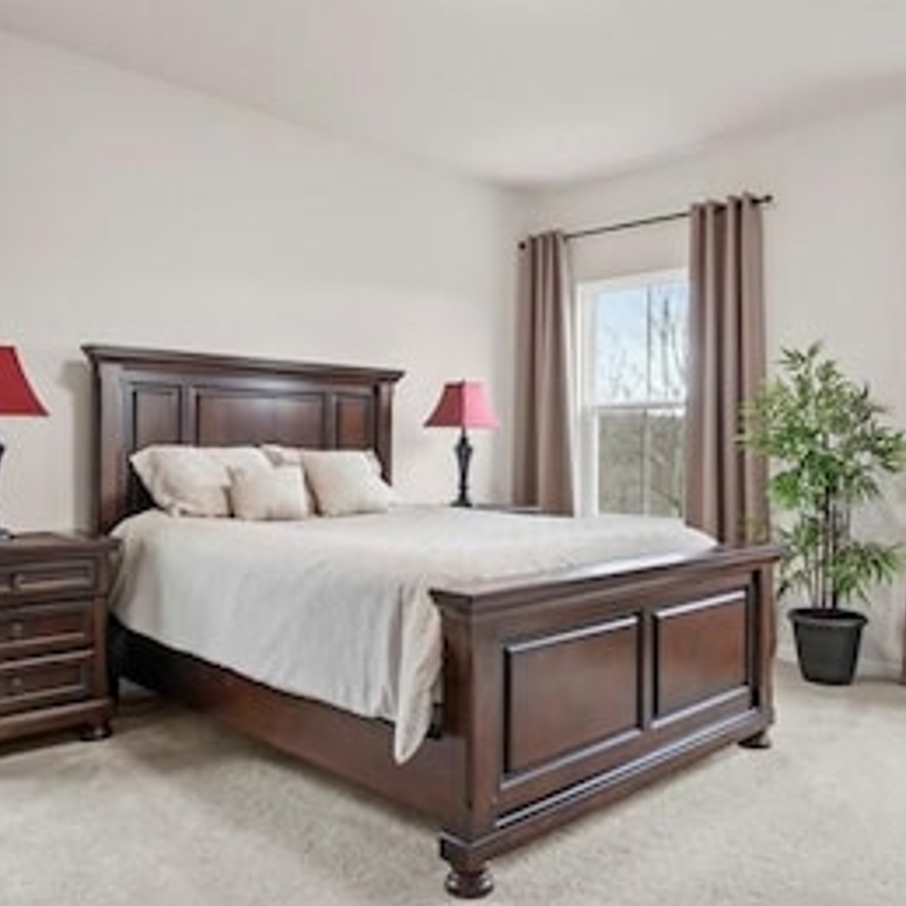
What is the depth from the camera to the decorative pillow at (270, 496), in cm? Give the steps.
Opposite edges: (228, 494), (310, 495)
Physical span across the view ~ 35.5 cm
Apparent span = sqrt((310 - 228)**2 + (495 - 494)**2) = 82 px
Focal length ~ 950 px
Depth = focal length * physical span / apparent span = 950 * 35.5 / 82 = 411.3 cm
